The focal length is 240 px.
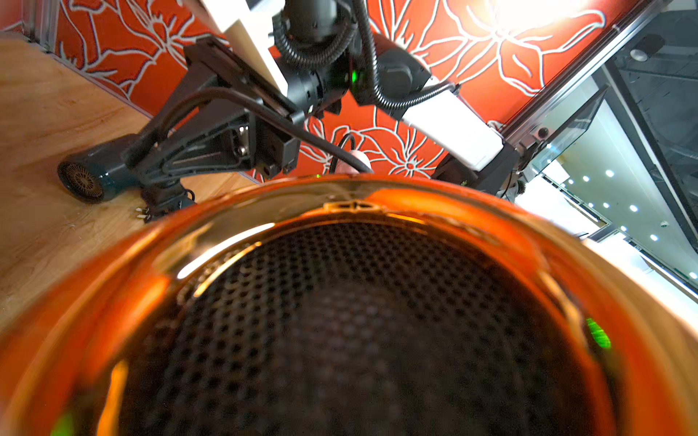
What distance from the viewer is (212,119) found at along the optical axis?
0.565ft

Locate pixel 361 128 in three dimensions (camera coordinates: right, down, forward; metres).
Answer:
(0.024, -0.214, 0.675)

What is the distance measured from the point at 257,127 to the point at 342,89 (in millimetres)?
107

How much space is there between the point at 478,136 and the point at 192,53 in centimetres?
33.9

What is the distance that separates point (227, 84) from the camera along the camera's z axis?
0.191 metres

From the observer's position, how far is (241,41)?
169mm

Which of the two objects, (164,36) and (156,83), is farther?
(156,83)

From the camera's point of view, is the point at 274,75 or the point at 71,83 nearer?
the point at 274,75

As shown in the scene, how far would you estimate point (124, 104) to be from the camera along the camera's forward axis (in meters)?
0.544

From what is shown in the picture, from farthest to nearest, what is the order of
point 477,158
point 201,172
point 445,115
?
point 477,158
point 445,115
point 201,172

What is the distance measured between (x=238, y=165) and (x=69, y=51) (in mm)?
738

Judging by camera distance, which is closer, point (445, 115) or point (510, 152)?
point (445, 115)

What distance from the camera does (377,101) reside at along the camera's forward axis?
0.263 metres

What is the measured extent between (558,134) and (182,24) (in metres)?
0.866

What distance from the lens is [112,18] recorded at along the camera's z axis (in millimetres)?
537

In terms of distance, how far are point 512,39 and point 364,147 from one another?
41.9cm

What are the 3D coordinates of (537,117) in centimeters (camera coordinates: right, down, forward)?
(48.4, -22.9, 64.4)

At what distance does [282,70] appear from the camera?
0.200 meters

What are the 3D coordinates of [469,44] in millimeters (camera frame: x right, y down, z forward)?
(274, -367, 577)

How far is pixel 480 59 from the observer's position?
0.593 meters

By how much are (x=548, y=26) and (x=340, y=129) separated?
531mm

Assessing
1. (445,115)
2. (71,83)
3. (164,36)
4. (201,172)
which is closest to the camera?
(201,172)

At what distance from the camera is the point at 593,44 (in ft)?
1.885
